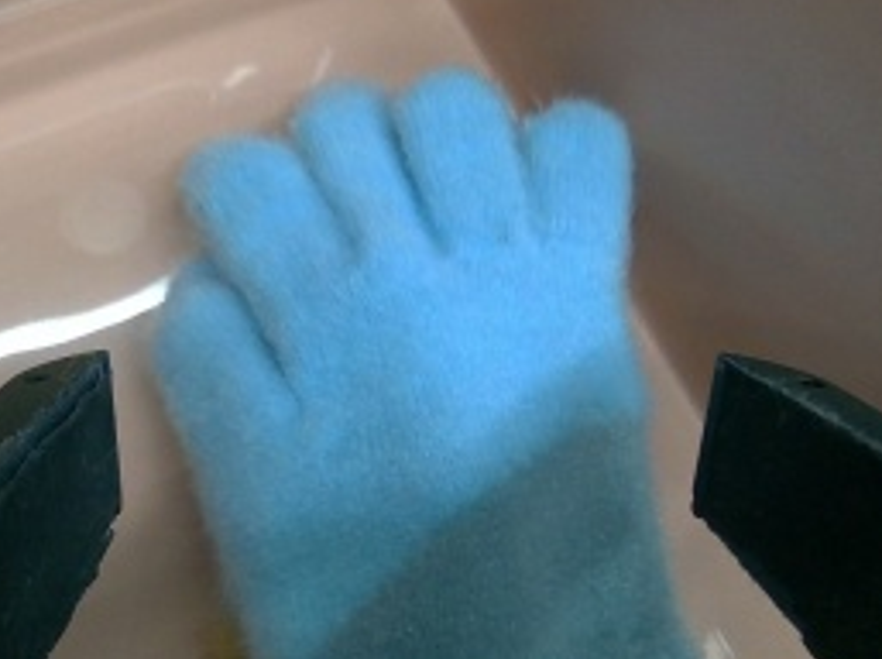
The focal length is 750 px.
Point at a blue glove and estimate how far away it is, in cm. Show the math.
Location: (423, 399)
Opposite edges: (198, 491), (642, 399)
Size in the image = √((642 - 198)² + (491 - 399)²) = 453 px
True size ≈ 7.2 cm
Distance from the camera = focal length · true size / size in the image = 750 · 7.2 / 453 = 11.9 cm
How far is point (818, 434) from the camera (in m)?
0.07
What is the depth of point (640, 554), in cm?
9.6
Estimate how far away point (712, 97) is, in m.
0.12
